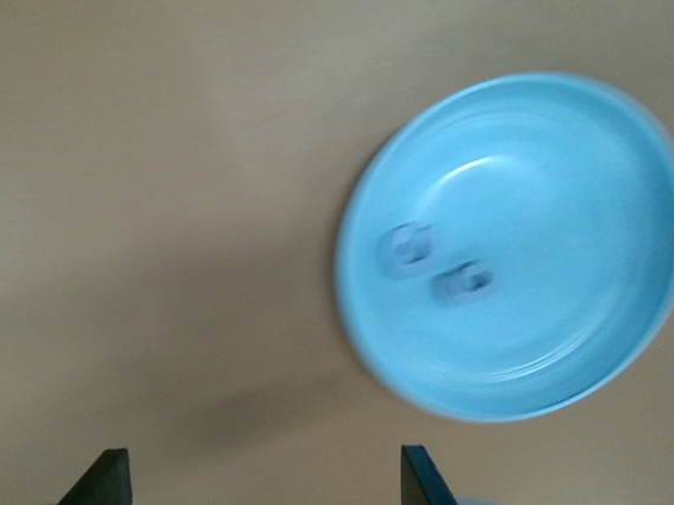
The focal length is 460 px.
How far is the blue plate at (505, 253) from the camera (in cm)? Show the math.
True span: about 19.8 cm
Opposite edges: (504, 78), (504, 419)
Span in the image = 419 - 78 = 341 px
Depth = focal length * true span / span in the image = 460 * 19.8 / 341 = 26.7 cm
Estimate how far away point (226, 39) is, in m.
0.249
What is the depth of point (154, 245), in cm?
27.4
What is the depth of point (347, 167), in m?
0.268
